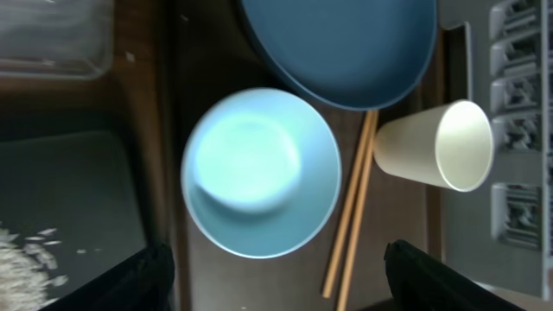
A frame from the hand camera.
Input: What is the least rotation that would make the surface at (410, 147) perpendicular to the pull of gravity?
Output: 78°
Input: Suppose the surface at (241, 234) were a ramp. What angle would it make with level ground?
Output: 66°
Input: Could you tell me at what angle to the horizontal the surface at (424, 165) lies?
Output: 80°
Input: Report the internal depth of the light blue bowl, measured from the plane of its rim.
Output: 44 millimetres
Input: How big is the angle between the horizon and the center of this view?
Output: 66°
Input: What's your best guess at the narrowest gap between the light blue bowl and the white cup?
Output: 66 millimetres
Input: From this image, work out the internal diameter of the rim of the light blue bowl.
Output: 113 millimetres
